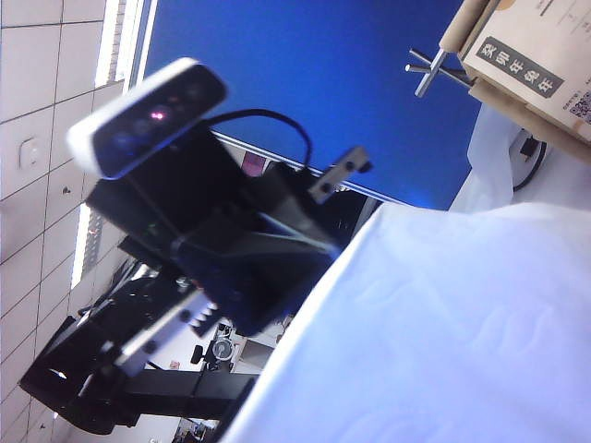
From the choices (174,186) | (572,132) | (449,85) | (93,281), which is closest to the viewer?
(174,186)

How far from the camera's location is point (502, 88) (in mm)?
315

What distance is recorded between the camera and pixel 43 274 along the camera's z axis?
154.80 inches

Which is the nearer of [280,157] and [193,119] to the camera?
[193,119]

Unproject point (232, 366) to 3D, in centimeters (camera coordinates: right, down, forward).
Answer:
(-73.5, 157.3, 451.2)

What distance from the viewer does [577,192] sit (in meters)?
0.343

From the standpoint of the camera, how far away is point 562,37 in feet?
0.896

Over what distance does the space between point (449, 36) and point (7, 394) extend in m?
4.925

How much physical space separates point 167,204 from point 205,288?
0.046 m

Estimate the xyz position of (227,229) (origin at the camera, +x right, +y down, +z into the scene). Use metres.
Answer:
(-0.036, 0.004, 0.204)

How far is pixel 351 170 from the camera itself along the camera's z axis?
0.810 ft

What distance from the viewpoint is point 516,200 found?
0.425 m

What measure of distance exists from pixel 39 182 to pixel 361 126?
3.586 m

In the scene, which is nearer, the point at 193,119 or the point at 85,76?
the point at 193,119

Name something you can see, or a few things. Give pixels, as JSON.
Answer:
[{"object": "tissue", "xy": [443, 323]}]

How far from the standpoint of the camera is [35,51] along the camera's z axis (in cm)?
282.8

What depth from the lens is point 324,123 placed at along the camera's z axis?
1.792 ft

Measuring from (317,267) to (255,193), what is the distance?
0.067 m
